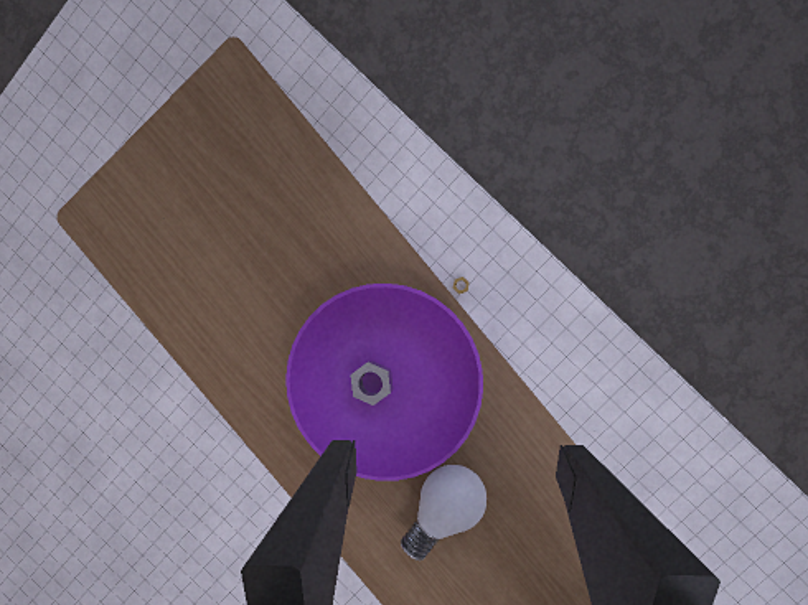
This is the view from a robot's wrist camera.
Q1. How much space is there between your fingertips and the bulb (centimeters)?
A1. 26 cm

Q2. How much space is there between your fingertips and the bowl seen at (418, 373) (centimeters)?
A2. 29 cm

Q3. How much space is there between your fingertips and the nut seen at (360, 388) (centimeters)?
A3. 28 cm

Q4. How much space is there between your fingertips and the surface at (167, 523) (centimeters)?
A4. 43 cm

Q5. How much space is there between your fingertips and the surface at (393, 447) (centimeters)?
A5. 29 cm

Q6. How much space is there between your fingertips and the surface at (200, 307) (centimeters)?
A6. 37 cm

